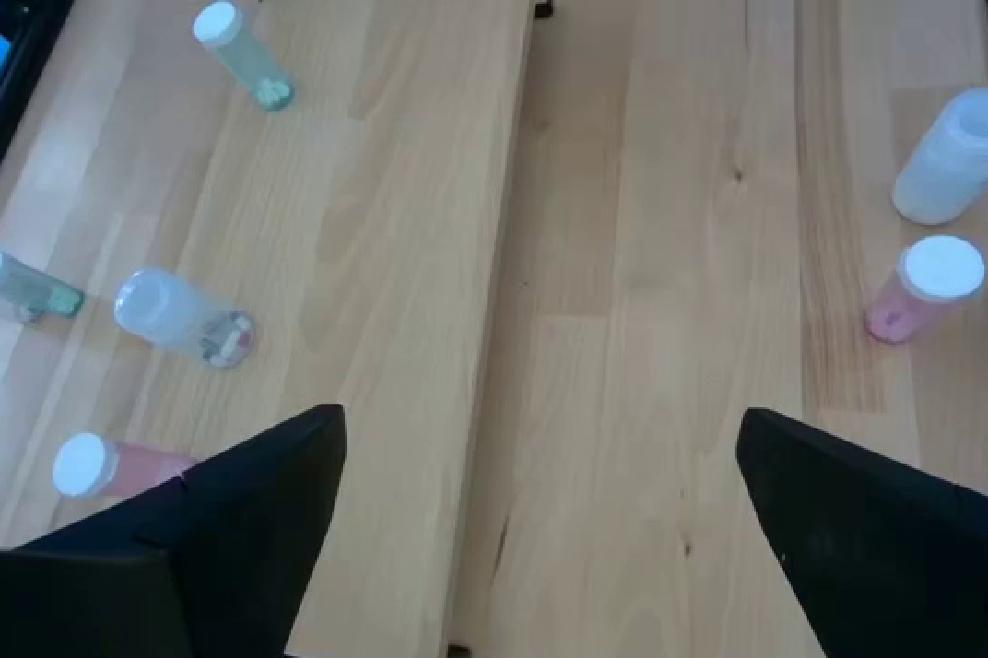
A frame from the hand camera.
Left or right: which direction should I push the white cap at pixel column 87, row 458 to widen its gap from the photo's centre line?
left
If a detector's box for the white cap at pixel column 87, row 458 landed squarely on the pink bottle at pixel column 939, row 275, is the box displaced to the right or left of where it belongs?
right
